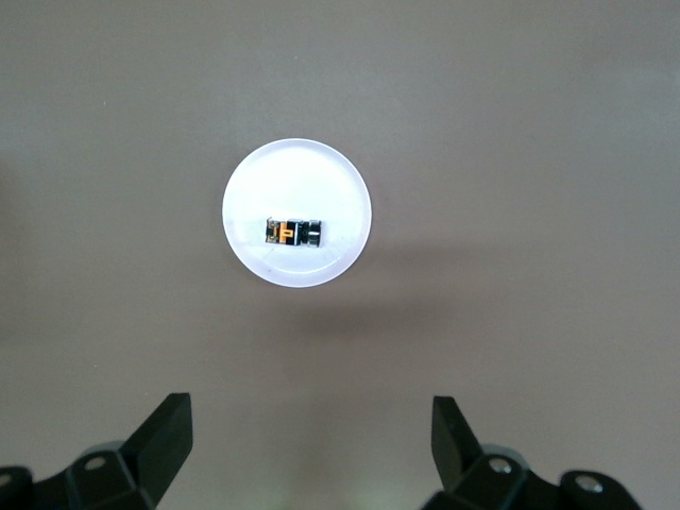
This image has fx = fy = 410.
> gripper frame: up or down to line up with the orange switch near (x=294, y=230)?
Up.
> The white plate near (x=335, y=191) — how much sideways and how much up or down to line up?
Right 0.2 inches / up 3.9 inches.
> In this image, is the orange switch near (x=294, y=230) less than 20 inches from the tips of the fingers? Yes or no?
Yes.
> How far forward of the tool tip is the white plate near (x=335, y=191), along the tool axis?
14.7 inches.
